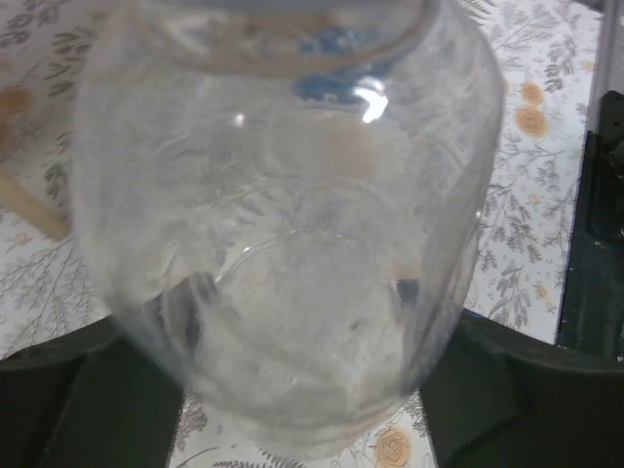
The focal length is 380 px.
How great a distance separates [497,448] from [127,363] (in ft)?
0.289

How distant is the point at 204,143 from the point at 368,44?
0.196 metres

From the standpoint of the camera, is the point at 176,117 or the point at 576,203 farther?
the point at 576,203

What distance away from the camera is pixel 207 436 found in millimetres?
269

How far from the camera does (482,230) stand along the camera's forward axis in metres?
0.361

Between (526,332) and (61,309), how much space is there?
38.1cm

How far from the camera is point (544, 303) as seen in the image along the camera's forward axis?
1.134 ft

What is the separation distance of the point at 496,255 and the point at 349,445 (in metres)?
0.213

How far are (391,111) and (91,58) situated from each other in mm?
288

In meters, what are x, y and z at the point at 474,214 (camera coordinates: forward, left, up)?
(0.366, -0.163, 0.022)

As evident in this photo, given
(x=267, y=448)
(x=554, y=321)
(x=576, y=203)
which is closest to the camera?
(x=267, y=448)

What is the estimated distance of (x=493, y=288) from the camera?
343 millimetres

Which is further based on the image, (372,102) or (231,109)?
(372,102)

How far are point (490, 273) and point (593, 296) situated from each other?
107 millimetres

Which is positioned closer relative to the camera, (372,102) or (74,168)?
(74,168)

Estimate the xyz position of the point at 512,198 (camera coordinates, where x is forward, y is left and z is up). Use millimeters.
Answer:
(379, -208, 39)

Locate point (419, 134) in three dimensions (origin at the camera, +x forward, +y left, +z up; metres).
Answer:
(0.371, -0.112, 0.101)

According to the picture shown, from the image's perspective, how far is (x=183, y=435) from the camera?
0.266 metres

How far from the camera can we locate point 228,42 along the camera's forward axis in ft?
1.140

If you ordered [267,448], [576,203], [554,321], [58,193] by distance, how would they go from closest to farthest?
[267,448], [58,193], [554,321], [576,203]

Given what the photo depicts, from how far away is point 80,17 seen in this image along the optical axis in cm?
37.0

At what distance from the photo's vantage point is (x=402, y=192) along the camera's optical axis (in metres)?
0.339

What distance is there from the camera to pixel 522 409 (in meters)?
0.073
